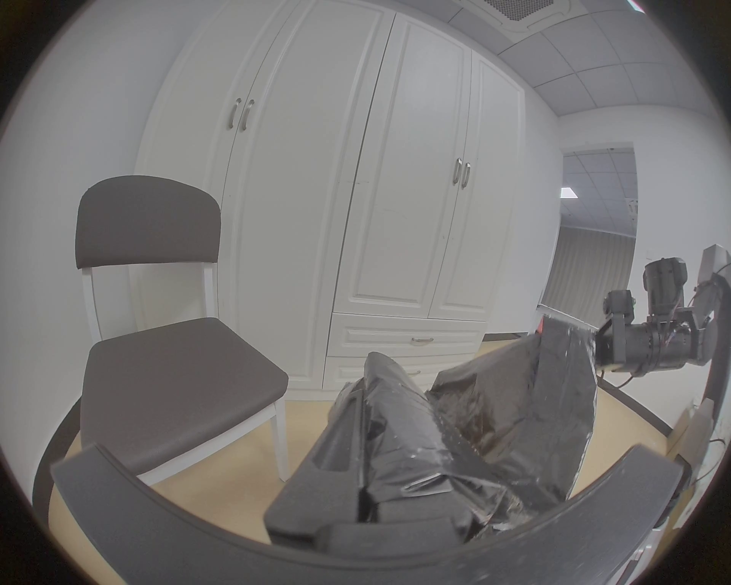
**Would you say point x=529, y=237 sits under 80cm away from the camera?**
no

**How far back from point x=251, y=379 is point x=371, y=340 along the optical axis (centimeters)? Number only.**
45.5

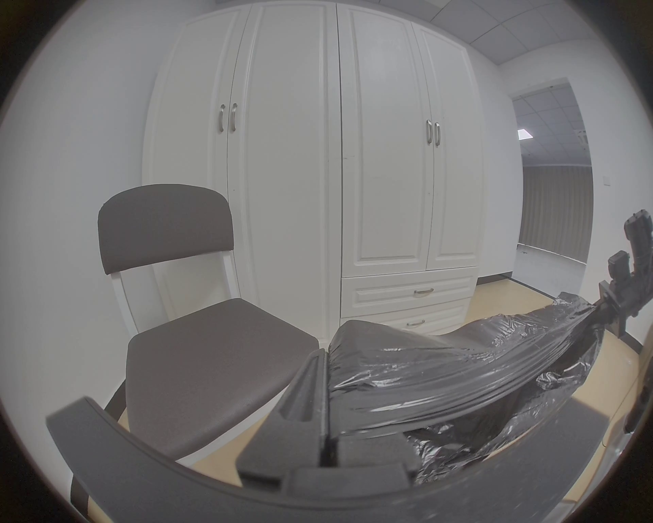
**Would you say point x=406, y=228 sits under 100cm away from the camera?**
yes

